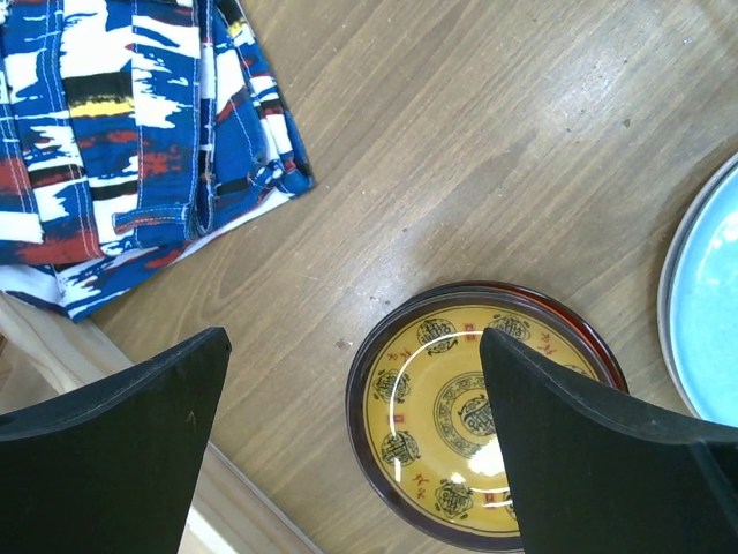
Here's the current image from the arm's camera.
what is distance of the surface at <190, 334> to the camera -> 13.5 inches
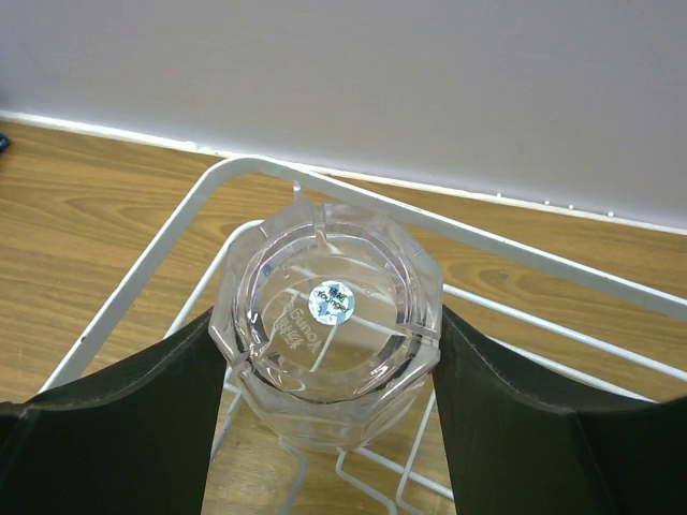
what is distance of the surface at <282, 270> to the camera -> 5.2 inches
